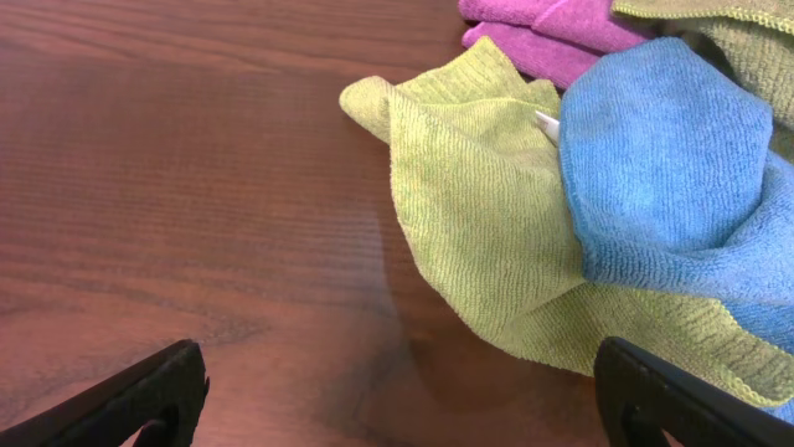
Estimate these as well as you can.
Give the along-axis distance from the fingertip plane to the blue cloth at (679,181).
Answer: Approximately 4.0 inches.
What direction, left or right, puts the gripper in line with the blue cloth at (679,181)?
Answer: Pretty sure it's right.
